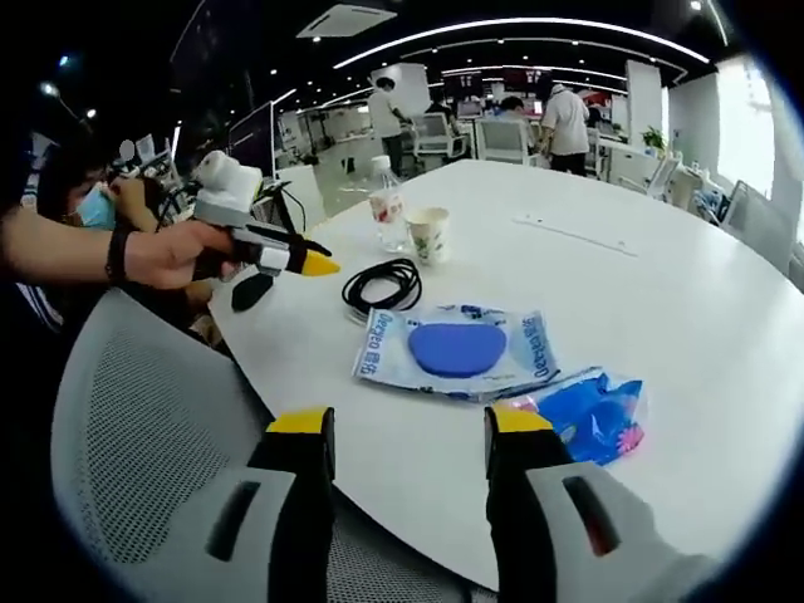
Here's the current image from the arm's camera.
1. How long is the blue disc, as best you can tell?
Best guess, 4.0 inches.
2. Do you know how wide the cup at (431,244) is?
It's about 2.2 inches across.
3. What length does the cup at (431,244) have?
It comes to about 3.8 inches.
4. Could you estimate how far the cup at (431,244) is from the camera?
Estimated at 15.9 inches.
